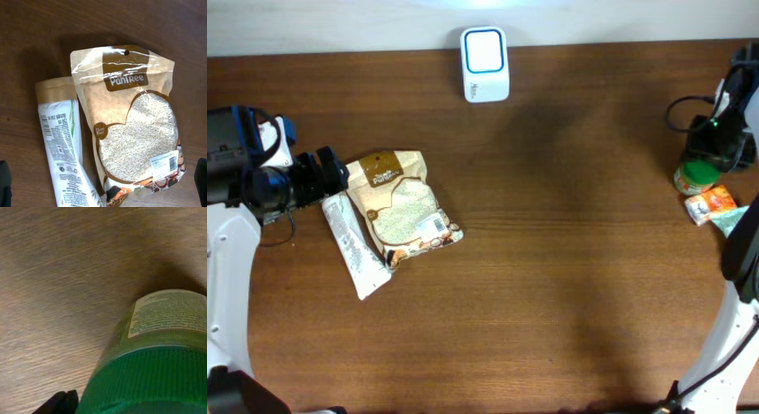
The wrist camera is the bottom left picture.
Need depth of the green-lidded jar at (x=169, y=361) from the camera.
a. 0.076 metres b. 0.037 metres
a.
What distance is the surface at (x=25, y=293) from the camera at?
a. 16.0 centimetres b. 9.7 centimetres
a.
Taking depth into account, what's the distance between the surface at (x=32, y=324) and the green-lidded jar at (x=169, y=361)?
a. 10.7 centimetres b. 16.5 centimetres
a.
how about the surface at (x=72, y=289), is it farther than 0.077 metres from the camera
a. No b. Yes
b.
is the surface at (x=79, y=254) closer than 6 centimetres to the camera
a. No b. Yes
a.
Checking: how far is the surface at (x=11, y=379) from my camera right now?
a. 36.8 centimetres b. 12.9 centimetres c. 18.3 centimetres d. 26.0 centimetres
c.
